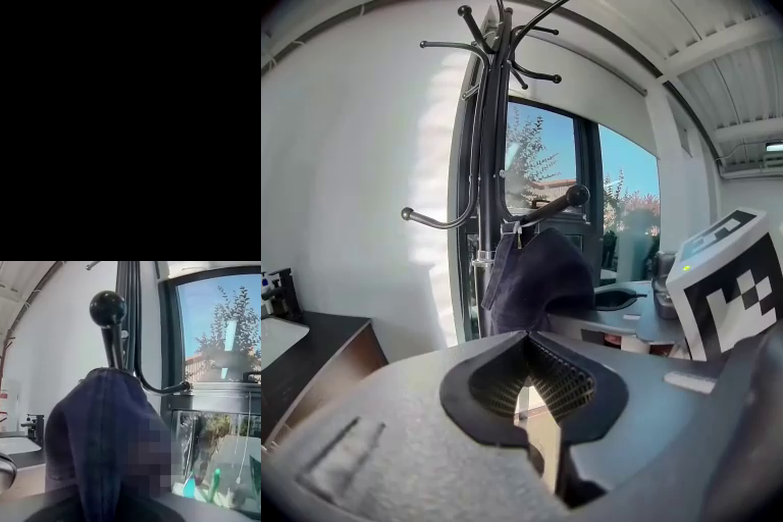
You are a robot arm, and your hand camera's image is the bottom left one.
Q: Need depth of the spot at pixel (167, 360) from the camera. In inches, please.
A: It's 26.7 inches away.
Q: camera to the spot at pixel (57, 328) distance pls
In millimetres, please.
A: 893 millimetres or so.
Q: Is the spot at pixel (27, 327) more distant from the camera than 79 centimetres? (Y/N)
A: Y
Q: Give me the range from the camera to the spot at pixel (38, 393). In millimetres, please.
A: Roughly 911 millimetres.
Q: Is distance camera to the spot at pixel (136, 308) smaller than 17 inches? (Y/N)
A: Y
